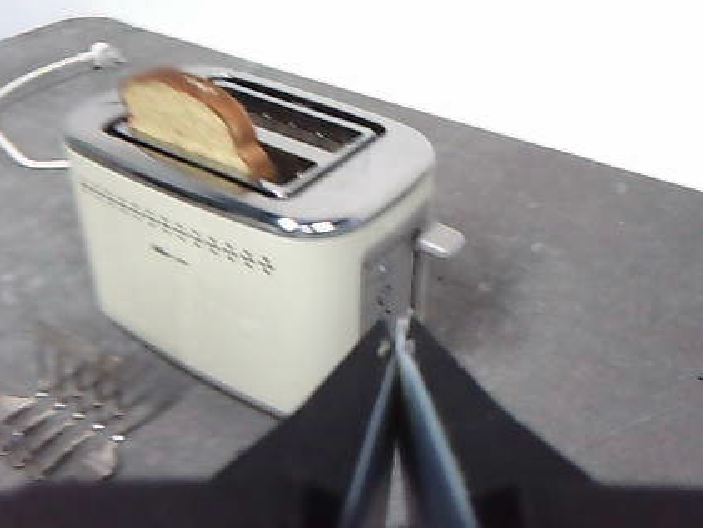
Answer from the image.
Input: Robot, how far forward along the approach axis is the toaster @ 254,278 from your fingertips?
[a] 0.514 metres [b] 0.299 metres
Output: b
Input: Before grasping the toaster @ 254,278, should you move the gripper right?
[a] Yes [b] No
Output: b
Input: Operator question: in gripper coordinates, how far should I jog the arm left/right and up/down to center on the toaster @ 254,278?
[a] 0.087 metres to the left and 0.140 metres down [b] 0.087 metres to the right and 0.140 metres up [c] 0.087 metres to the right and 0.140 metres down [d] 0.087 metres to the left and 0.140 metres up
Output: a
